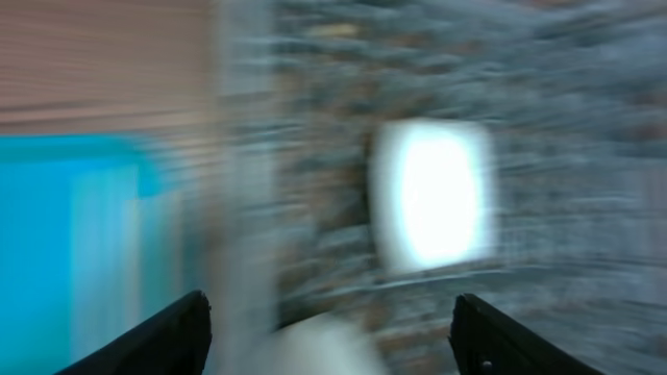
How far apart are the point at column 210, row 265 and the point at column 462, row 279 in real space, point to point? 24.4 cm
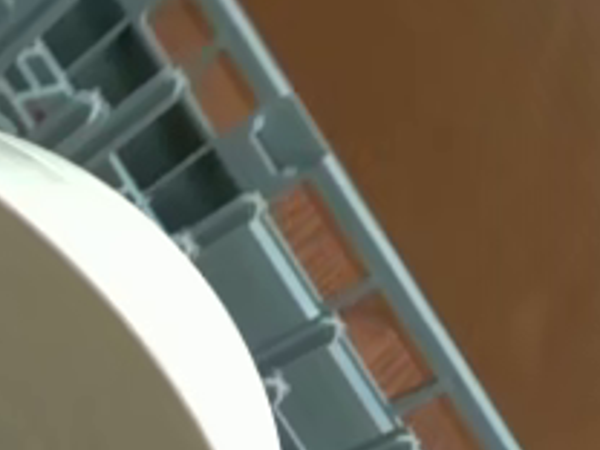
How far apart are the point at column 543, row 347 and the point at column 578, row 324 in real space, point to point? 2.4 cm
